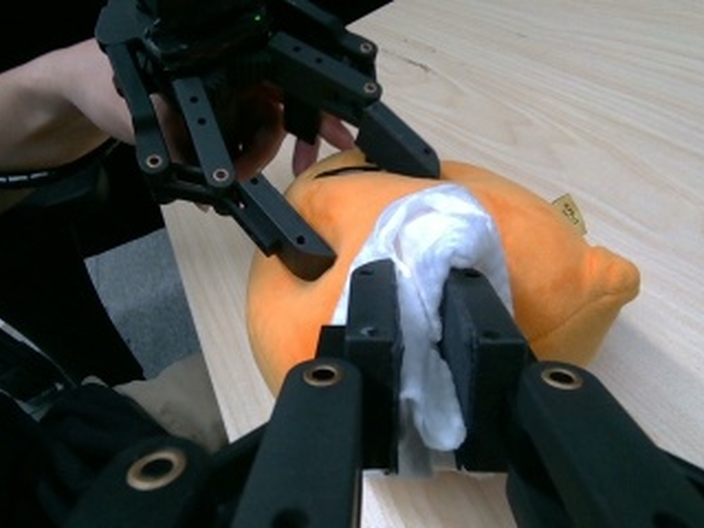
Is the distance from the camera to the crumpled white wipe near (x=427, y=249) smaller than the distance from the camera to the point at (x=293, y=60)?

Yes

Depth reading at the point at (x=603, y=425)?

5.6 cm

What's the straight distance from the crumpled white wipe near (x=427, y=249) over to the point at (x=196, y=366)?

32.9 cm

